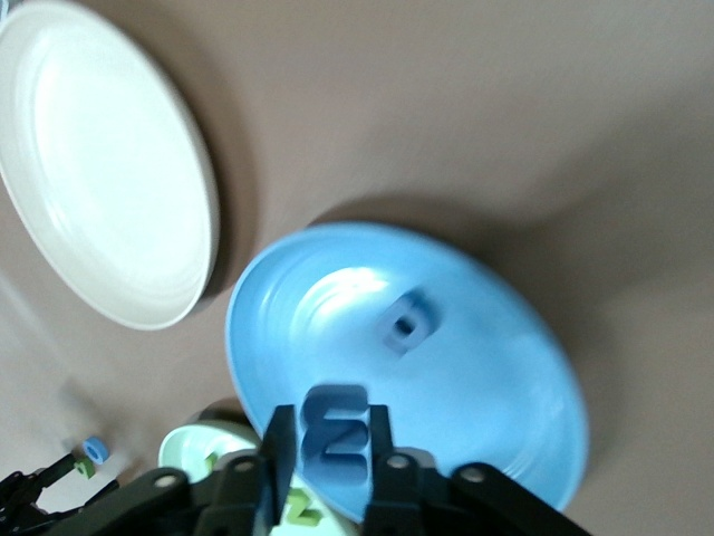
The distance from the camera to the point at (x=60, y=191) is 325 millimeters.
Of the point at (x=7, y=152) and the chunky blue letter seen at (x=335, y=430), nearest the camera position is the chunky blue letter seen at (x=335, y=430).
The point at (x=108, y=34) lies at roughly 234 millimeters from the camera.
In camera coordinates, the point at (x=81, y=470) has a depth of 547 millimeters.
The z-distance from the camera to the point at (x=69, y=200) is 324 millimeters.
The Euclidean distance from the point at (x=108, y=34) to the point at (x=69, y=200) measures 144 millimeters.
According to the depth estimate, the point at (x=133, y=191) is 286 millimeters from the camera.
